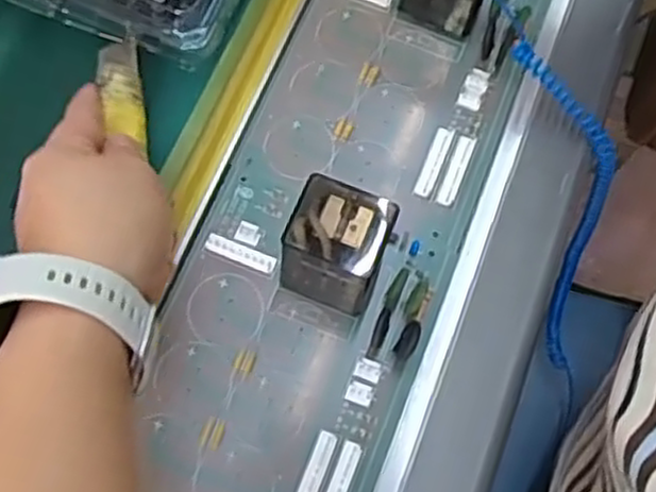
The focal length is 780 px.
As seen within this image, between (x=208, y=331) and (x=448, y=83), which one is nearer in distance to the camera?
(x=208, y=331)

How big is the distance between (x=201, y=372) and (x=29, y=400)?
0.122 m

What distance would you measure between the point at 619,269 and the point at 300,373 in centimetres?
79.0

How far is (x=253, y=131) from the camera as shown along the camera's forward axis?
1.353 feet

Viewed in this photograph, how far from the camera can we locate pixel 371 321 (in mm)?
377

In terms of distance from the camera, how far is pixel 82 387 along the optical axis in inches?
10.29

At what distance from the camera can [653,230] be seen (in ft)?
3.018

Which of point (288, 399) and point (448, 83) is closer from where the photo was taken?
point (288, 399)

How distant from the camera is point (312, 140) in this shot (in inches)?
16.01

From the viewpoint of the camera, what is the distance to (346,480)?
1.161 feet

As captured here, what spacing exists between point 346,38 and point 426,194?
0.098m

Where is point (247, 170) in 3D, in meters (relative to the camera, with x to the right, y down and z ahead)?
(-0.041, -0.039, 0.403)

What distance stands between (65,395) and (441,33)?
10.96 inches

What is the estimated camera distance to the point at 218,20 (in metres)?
0.394

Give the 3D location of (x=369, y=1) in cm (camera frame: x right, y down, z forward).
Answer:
(2.3, -13.5, 43.3)

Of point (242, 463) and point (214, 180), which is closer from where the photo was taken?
point (242, 463)

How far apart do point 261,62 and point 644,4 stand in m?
0.272

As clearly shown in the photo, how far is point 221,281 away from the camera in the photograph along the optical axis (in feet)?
1.254

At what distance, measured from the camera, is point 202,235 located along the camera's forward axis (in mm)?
386

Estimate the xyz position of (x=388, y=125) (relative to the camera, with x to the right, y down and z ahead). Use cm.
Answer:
(3.2, -6.3, 41.0)

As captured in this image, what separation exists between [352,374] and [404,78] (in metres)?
0.161
